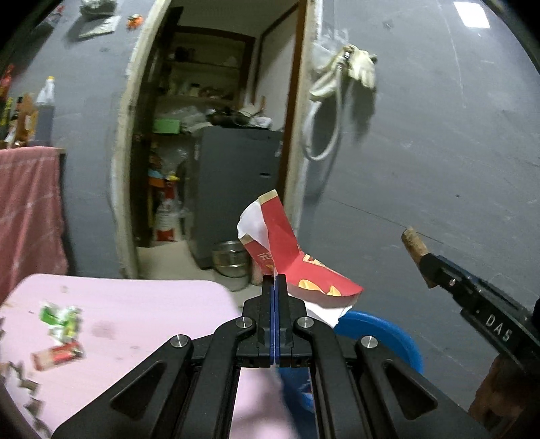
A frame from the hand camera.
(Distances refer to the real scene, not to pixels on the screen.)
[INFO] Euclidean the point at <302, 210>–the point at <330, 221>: 13.5 centimetres
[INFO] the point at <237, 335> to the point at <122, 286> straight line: 31.0 centimetres
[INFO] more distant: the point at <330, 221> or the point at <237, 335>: the point at <330, 221>
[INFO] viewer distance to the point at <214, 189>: 108.0 centimetres
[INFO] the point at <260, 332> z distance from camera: 7.5 centimetres
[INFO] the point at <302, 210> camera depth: 92.3 centimetres
